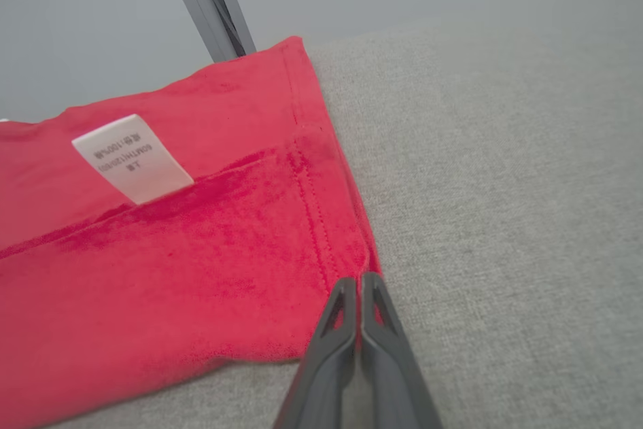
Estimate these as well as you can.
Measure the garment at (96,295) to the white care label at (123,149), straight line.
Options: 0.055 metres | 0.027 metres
0.055 metres
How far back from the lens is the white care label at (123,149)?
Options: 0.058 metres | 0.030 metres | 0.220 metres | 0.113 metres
0.113 metres
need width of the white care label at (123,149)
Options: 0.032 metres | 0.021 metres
0.032 metres
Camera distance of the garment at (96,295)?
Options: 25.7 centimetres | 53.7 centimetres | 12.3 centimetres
12.3 centimetres
